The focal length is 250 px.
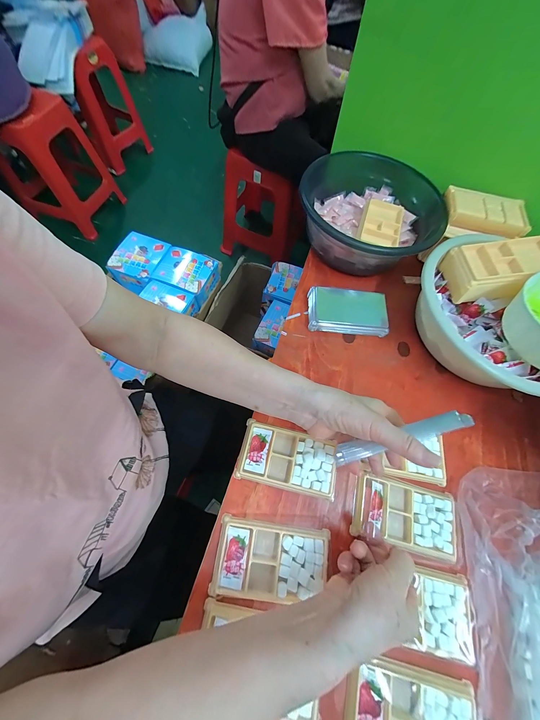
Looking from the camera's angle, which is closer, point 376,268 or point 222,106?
point 376,268

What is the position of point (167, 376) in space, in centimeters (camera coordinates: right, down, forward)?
(-13.4, 2.2, 32.1)

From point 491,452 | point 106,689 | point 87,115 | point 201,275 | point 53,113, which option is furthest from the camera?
point 87,115

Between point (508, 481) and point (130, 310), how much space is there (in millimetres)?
558

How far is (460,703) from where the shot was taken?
0.853 feet

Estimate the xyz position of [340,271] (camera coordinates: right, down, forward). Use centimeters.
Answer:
(14.1, -17.8, 49.7)

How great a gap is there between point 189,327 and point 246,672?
30.9 centimetres

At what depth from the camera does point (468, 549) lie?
307 millimetres

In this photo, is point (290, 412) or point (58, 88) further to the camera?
point (58, 88)

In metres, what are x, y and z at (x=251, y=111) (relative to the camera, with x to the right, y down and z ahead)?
(-0.063, -0.833, 0.824)

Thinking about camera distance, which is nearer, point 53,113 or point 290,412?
point 290,412

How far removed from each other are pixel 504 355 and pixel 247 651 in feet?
1.572

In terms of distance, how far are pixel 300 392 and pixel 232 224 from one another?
1.173 m

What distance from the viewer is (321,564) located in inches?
11.75

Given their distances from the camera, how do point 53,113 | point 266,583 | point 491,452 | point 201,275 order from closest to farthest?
point 266,583 → point 491,452 → point 201,275 → point 53,113

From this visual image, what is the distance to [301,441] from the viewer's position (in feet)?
1.160

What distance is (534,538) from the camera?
0.308 meters

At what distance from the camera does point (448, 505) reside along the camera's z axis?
0.335m

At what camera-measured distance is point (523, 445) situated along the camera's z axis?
0.385 meters

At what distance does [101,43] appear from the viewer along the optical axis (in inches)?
49.73

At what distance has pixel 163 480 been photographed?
15.00 inches

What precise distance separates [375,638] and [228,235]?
54.28 inches

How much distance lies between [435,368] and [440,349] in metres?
0.065
